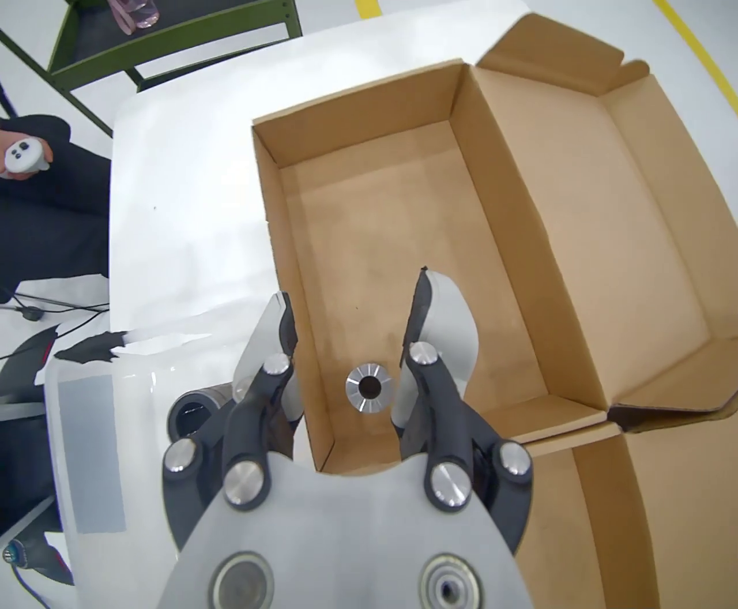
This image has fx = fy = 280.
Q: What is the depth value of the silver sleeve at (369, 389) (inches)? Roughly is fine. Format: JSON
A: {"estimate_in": 9}
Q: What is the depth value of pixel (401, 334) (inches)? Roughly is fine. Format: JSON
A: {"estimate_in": 10}
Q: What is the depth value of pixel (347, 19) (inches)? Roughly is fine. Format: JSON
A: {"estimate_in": 41}
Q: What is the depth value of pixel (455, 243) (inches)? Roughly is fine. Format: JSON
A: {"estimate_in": 11}
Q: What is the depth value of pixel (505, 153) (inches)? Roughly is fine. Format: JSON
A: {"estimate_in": 9}
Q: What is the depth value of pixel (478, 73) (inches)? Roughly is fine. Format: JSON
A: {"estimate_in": 9}
